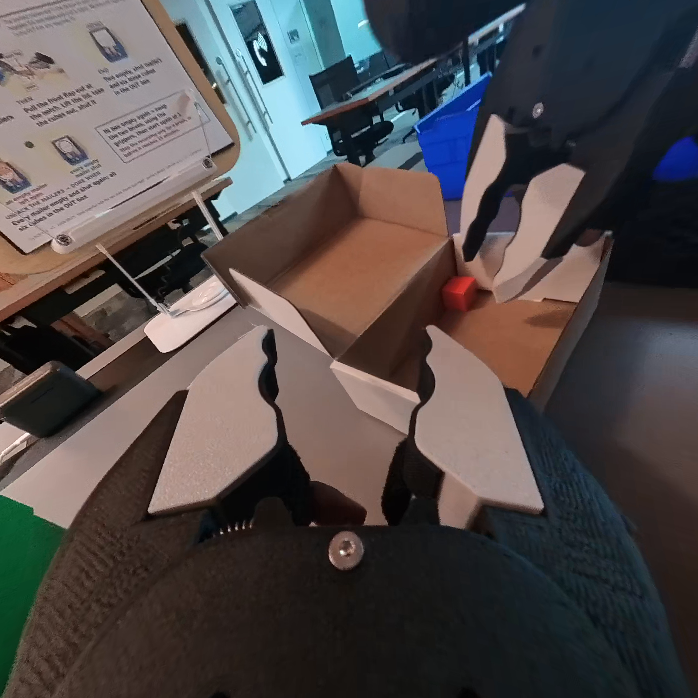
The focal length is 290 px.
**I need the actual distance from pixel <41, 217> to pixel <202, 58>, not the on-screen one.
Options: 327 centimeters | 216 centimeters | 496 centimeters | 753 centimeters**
496 centimeters

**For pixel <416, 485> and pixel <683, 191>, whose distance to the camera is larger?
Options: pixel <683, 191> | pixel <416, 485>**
pixel <683, 191>

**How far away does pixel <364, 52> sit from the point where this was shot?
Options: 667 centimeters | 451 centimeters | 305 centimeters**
451 centimeters

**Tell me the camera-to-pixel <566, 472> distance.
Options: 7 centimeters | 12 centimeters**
7 centimeters

